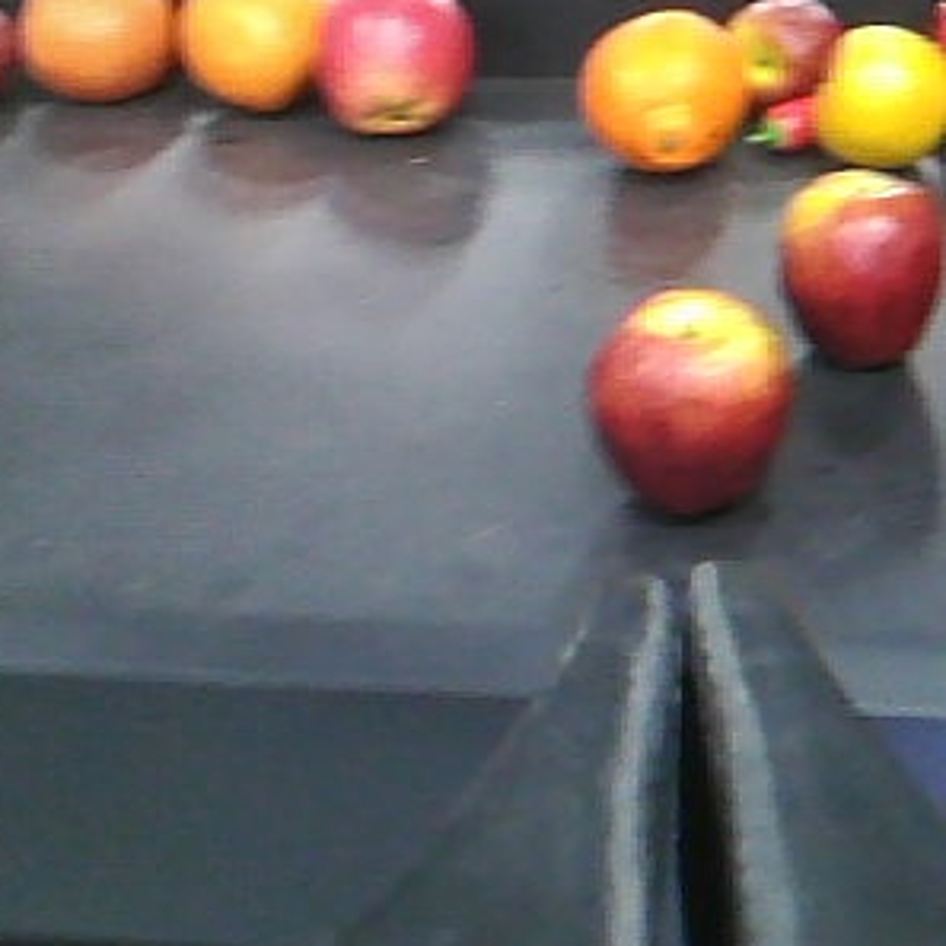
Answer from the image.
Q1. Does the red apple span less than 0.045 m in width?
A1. No.

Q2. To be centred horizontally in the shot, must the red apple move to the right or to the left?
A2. Left.

